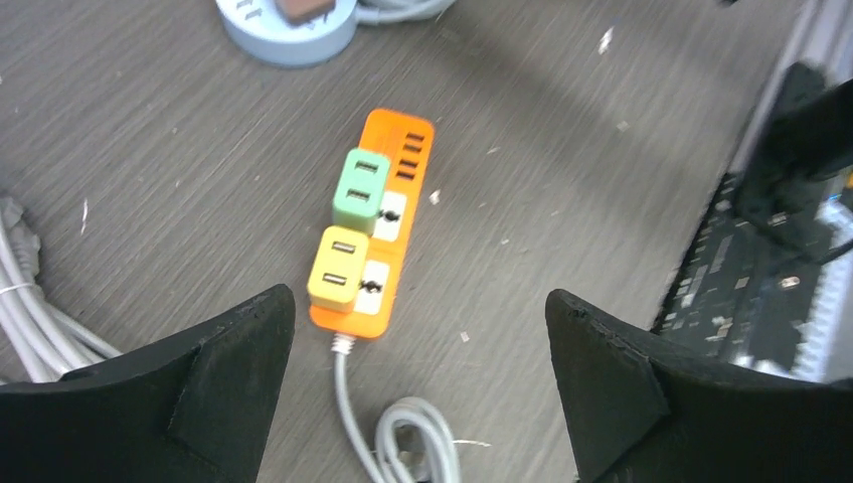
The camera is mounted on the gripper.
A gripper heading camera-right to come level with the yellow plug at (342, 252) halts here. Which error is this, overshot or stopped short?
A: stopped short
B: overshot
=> B
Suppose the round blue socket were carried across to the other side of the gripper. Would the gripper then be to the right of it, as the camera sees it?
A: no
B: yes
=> A
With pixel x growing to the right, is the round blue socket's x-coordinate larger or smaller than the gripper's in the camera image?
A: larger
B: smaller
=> B
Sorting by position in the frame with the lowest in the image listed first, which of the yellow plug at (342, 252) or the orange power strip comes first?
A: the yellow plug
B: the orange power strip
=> A
